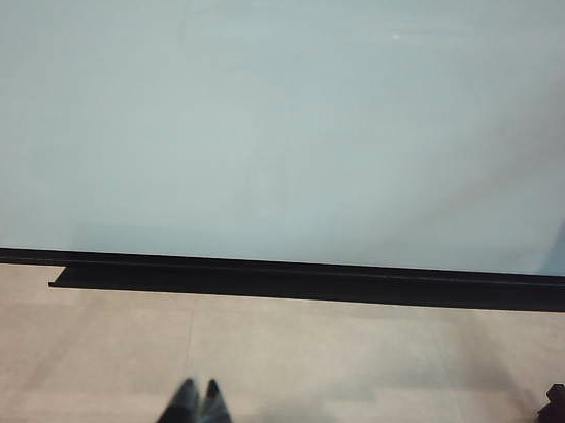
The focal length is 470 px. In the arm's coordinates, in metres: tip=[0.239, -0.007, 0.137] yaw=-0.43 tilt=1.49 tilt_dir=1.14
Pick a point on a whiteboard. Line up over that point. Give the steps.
Whiteboard: pixel (235, 107)
Spot straight below the gripper: below the picture
Error right in the picture ≈ 0.001 m
Error up in the picture ≈ 0.250 m
Picture right, in the arm's axes = (cos(yaw), sin(yaw)) = (cos(-0.43), sin(-0.43)) = (0.909, -0.417)
Picture up, in the arm's axes = (-sin(yaw), cos(yaw)) = (0.417, 0.909)
Move = error right * picture right + error up * picture up = 0.001 * (0.909, -0.417) + 0.250 * (0.417, 0.909) = (0.105, 0.227) m
Target = tip + move = (0.239, -0.007) + (0.105, 0.227) = (0.344, 0.220) m
Distance to move = sqrt(0.105^2 + 0.227^2) = 0.250 m
Already lined up (within 0.02 m)? 0.250 >= 0.02, so no
